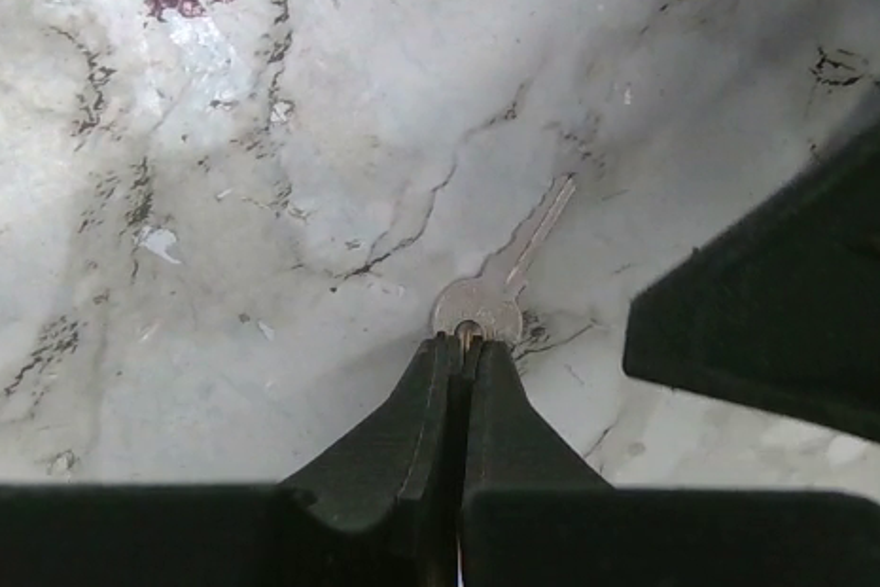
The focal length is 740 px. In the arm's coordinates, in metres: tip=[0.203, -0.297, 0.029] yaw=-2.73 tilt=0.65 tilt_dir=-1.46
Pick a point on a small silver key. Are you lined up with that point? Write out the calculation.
Small silver key: at (485, 302)
Where the gripper would land, going straight down: (456, 334)
Gap right in the image ≈ 0.006 m
Gap up in the image ≈ 0.007 m
Image right, in the arm's axes = (cos(yaw), sin(yaw)) = (cos(-2.73), sin(-2.73)) = (-0.916, -0.400)
Image up, in the arm's axes = (-sin(yaw), cos(yaw)) = (0.400, -0.916)
Move = gap right * image right + gap up * image up = 0.006 * (-0.916, -0.400) + 0.007 * (0.400, -0.916) = (-0.003, -0.009) m
New position = tip + move = (0.203, -0.297) + (-0.003, -0.009) = (0.200, -0.306) m
Length of the move = sqrt((-0.003)^2 + (-0.009)^2) = 0.009 m
Lined up (within 0.02 m)? 0.009 < 0.02, so yes
